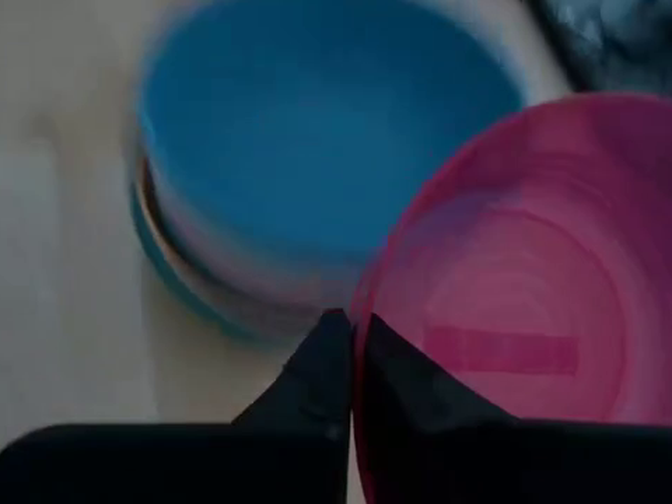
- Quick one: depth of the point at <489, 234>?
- Close to 13.5 cm.
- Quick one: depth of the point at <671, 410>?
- Close to 14.6 cm.
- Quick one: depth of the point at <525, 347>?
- Close to 13.7 cm.
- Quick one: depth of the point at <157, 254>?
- Close to 20.0 cm.
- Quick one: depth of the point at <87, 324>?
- Close to 24.0 cm.
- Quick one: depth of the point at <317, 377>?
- Close to 7.1 cm.
